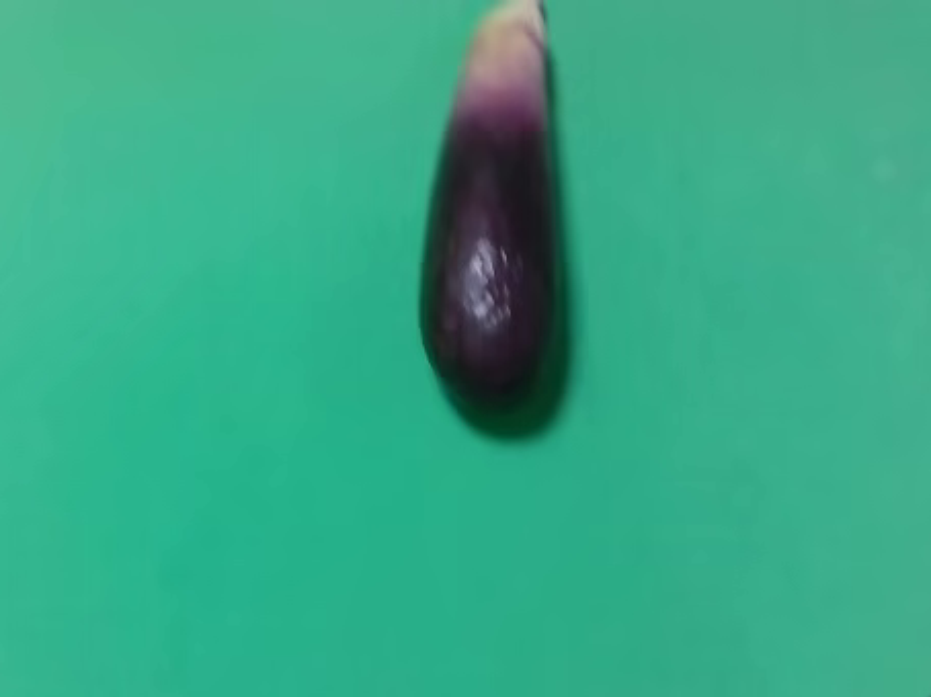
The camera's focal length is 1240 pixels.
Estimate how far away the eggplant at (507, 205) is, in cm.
39.3
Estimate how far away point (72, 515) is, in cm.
39.9
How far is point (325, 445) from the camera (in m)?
0.404
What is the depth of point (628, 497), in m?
0.394
